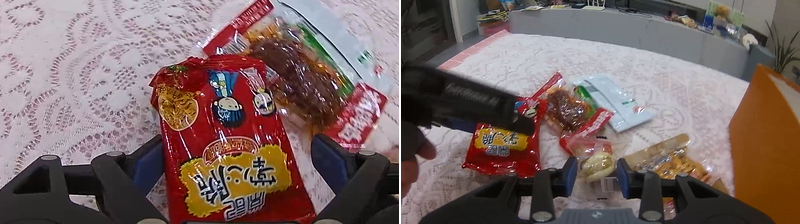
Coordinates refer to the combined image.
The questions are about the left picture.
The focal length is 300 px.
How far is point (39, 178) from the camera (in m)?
0.073
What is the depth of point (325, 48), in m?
0.250
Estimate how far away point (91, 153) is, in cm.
15.2
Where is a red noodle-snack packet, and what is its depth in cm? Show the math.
Pixel: (232, 141)
Endpoints: (163, 153), (286, 133)
Size in the image = sqrt((286 - 163)^2 + (153 - 133)^2) = 125 px
Physical size: about 5.5 cm
Depth = focal length * physical size / size in the image = 300 * 5.5 / 125 = 13.2 cm
